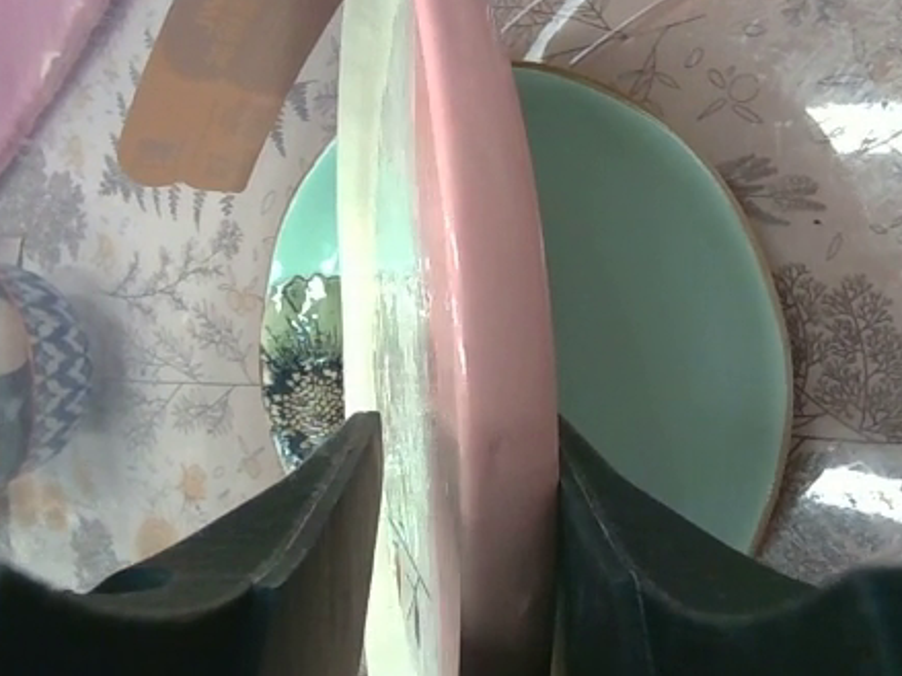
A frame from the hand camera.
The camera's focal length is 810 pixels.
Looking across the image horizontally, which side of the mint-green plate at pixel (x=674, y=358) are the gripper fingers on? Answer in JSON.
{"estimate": "left"}
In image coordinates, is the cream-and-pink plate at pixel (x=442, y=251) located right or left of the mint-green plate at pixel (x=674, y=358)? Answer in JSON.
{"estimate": "left"}
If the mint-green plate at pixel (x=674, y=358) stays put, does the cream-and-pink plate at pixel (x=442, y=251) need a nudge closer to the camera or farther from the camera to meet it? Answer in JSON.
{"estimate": "farther"}
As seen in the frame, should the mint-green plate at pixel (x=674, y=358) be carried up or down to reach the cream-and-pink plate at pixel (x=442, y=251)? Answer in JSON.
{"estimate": "up"}
